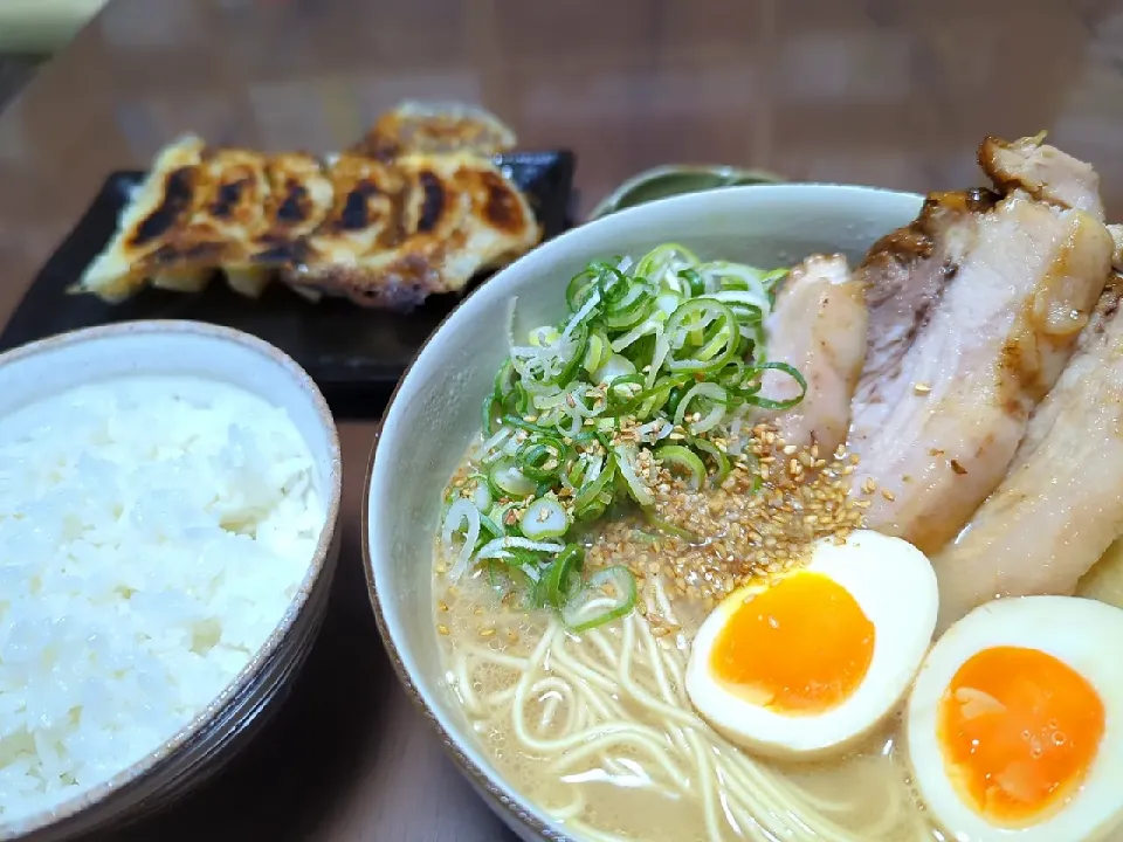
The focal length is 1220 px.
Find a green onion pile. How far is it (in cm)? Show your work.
Pixel: (610, 420)
Endpoints: (459, 578), (732, 266)
Apparent span = √((732 - 459)² + (578 - 266)²) = 415 px
Real span ≈ 9.1 cm
Depth = focal length × real span / apparent span = 1220 × 9.1 / 415 = 26.8 cm
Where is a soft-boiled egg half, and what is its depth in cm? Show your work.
Pixel: (817, 648)
Endpoints: (709, 720), (931, 568)
Apparent span = √((931 - 709)² + (720 - 568)²) = 269 px
Real span ≈ 5.2 cm
Depth = focal length × real span / apparent span = 1220 × 5.2 / 269 = 23.6 cm
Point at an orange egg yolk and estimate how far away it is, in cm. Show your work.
Pixel: (1019, 733)
Endpoints: (1007, 825), (1026, 649)
Apparent span = √((1026 - 1007)² + (825 - 649)²) = 177 px
Real span ≈ 3.2 cm
Depth = focal length × real span / apparent span = 1220 × 3.2 / 177 = 22.1 cm
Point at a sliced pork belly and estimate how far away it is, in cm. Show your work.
Pixel: (966, 349)
Endpoints: (889, 531), (1030, 198)
Apparent span = √((1030 - 889)² + (531 - 198)²) = 362 px
Real span ≈ 7.6 cm
Depth = focal length × real span / apparent span = 1220 × 7.6 / 362 = 25.6 cm
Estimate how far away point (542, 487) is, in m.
0.263
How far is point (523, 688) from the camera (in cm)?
24.8
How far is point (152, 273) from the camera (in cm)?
36.4
